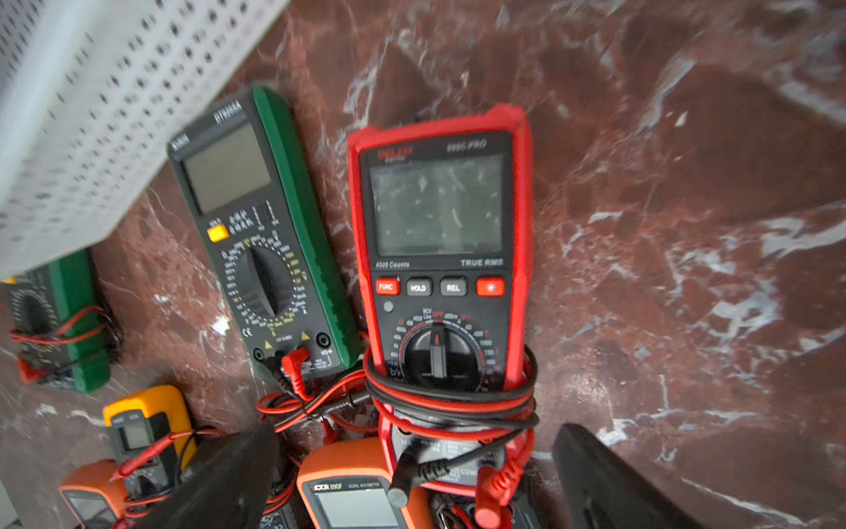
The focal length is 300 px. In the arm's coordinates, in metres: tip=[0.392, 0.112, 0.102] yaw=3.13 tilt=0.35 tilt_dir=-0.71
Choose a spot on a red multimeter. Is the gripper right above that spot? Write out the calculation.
Red multimeter: at (439, 177)
Where the gripper would land: (440, 362)
Error right in the image ≈ -0.005 m
Error up in the image ≈ 0.076 m
Image right, in the arm's axes = (cos(yaw), sin(yaw)) = (cos(3.13), sin(3.13)) = (-1.000, 0.012)
Image up, in the arm's axes = (-sin(yaw), cos(yaw)) = (-0.012, -1.000)
Move = error right × image right + error up × image up = -0.005 × (-1.000, 0.012) + 0.076 × (-0.012, -1.000) = (0.004, -0.076) m
Target = tip + move = (0.392, 0.112) + (0.004, -0.076) = (0.396, 0.036) m
Distance to move = √(0.004² + (-0.076)²) = 0.076 m
Lined up (within 0.02 m)? 0.076 ≥ 0.02, so no
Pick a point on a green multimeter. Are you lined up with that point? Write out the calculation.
Green multimeter: at (236, 157)
Where the gripper would land: (440, 362)
Error right in the image ≈ -0.133 m
Error up in the image ≈ 0.087 m
Image right, in the arm's axes = (cos(yaw), sin(yaw)) = (cos(3.13), sin(3.13)) = (-1.000, 0.012)
Image up, in the arm's axes = (-sin(yaw), cos(yaw)) = (-0.012, -1.000)
Move = error right × image right + error up × image up = -0.133 × (-1.000, 0.012) + 0.087 × (-0.012, -1.000) = (0.132, -0.089) m
Target = tip + move = (0.392, 0.112) + (0.132, -0.089) = (0.524, 0.023) m
Distance to move = √(0.132² + (-0.089)²) = 0.159 m
Lined up (within 0.02 m)? 0.159 ≥ 0.02, so no
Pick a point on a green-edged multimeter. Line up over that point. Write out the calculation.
Green-edged multimeter: at (63, 360)
Where the gripper would land: (440, 362)
Error right in the image ≈ -0.350 m
Error up in the image ≈ -0.072 m
Image right, in the arm's axes = (cos(yaw), sin(yaw)) = (cos(3.13), sin(3.13)) = (-1.000, 0.012)
Image up, in the arm's axes = (-sin(yaw), cos(yaw)) = (-0.012, -1.000)
Move = error right × image right + error up × image up = -0.350 × (-1.000, 0.012) + (-0.072) × (-0.012, -1.000) = (0.351, 0.068) m
Target = tip + move = (0.392, 0.112) + (0.351, 0.068) = (0.743, 0.180) m
Distance to move = √(0.351² + 0.068²) = 0.358 m
Lined up already (within 0.02 m)? 0.358 ≥ 0.02, so no
